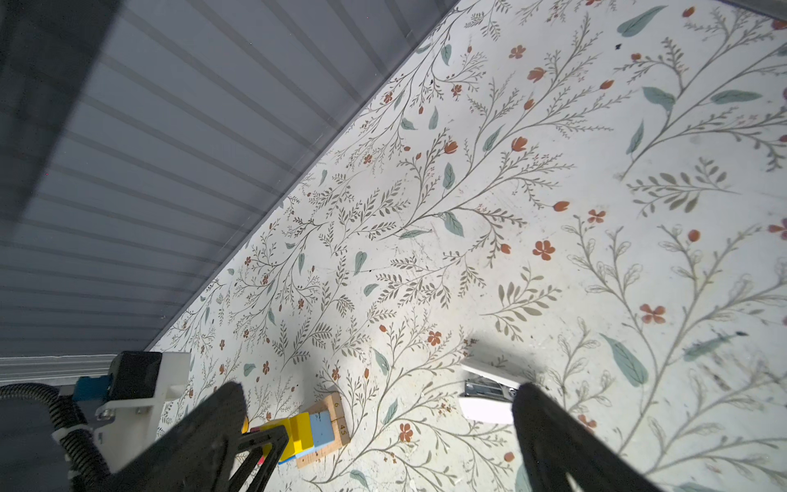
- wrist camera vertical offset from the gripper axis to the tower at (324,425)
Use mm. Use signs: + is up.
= -216
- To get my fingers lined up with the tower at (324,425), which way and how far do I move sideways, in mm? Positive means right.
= -57
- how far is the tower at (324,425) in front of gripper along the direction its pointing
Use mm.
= 121
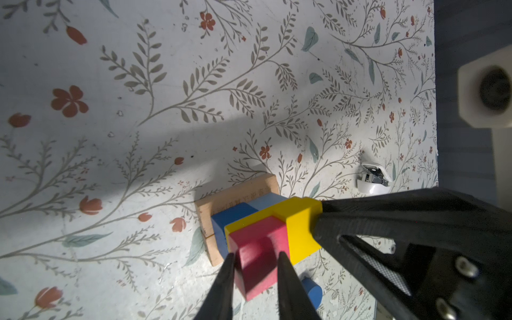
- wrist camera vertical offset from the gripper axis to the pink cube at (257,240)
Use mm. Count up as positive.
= 13
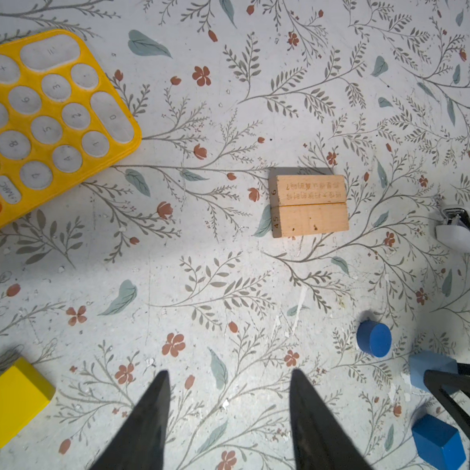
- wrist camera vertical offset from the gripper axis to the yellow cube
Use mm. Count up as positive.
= -55
